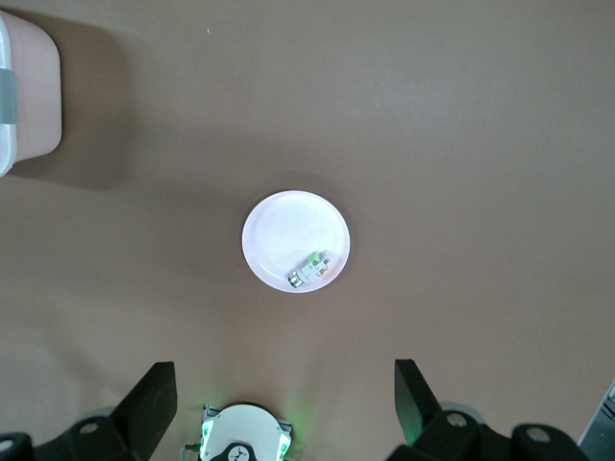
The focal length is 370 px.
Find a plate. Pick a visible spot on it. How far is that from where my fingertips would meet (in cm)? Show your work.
Where the fingertips would meet: at (284, 367), depth ~ 16.4 cm
Plate: at (293, 225), depth ~ 64.1 cm
Forward = object depth - fingertip depth = 64.1 - 16.4 = 47.7 cm
Right of the fingertips ~ -1.7 cm
Down from the fingertips ~ -7.2 cm
Total distance = sqrt(forward**2 + right**2 + down**2) = sqrt(47.7**2 + (-1.7)**2 + (-7.2)**2) = 48.3 cm
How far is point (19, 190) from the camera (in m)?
0.65
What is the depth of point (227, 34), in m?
0.56
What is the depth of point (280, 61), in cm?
56.7
